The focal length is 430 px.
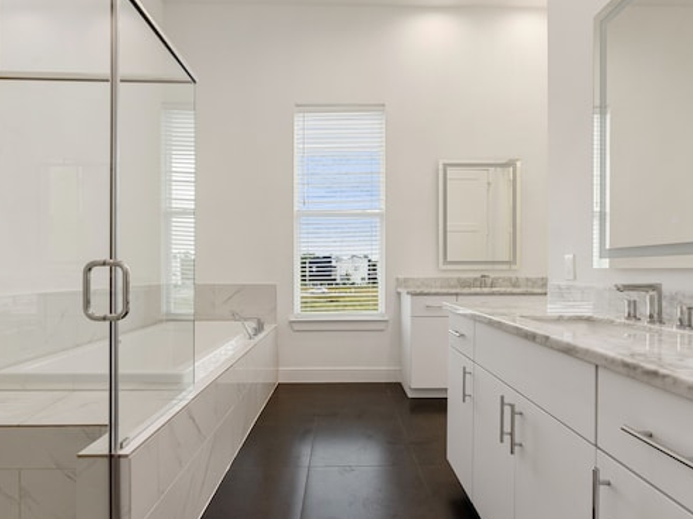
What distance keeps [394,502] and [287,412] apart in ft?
4.35

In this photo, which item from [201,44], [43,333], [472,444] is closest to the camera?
[472,444]

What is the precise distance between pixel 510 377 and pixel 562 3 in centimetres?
180

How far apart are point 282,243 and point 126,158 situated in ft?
7.56

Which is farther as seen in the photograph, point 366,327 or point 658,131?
point 366,327

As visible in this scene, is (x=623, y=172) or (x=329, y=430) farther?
(x=329, y=430)

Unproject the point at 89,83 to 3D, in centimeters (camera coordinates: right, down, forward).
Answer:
(-106, -72, 181)

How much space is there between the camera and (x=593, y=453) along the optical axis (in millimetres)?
847

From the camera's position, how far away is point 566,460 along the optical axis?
0.95 metres

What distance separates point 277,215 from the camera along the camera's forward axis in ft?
12.6

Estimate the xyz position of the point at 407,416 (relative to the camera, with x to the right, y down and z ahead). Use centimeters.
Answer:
(41, 107, 288)

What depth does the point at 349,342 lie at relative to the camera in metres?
3.80

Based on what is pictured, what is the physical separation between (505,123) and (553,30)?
70.7 inches

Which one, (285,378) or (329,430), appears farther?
(285,378)

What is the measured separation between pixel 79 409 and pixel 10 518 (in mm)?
355

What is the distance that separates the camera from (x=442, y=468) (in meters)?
2.11

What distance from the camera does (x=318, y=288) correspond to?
12.7ft

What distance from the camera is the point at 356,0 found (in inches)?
150

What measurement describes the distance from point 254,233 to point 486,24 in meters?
2.76

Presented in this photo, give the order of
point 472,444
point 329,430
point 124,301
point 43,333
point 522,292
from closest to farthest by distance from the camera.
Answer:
point 124,301
point 472,444
point 43,333
point 329,430
point 522,292

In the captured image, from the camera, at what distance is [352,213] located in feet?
12.8

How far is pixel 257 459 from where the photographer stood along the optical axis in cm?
222

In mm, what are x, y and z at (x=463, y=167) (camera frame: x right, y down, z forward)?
(1028, -806, 3810)
